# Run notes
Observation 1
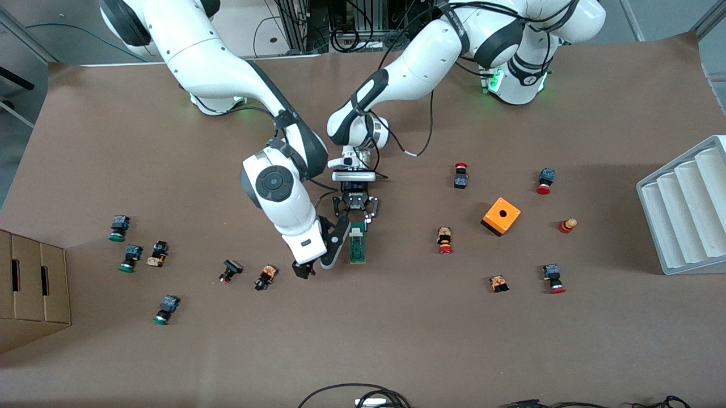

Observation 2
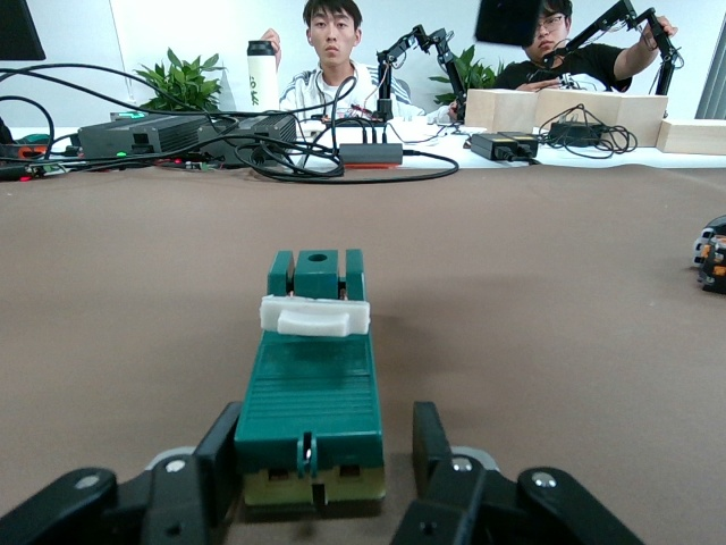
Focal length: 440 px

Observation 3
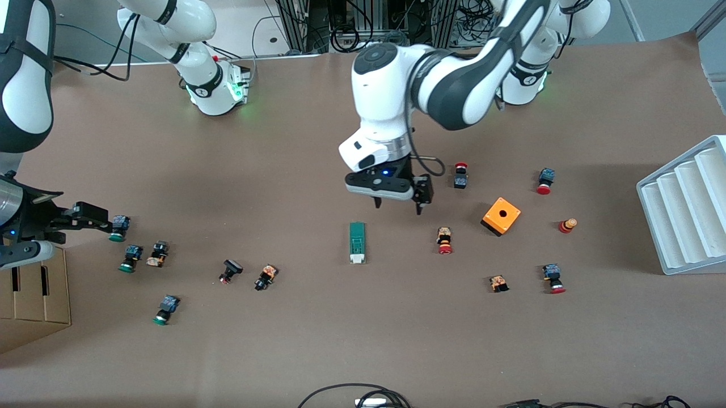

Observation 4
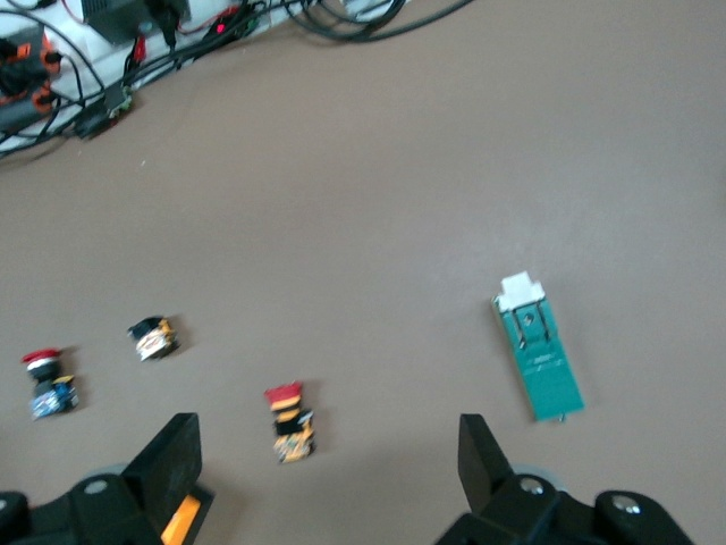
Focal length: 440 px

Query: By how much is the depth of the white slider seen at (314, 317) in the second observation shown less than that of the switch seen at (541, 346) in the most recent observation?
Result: 24.3 centimeters
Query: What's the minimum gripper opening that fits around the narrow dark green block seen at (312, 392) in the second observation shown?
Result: About 4.2 centimeters
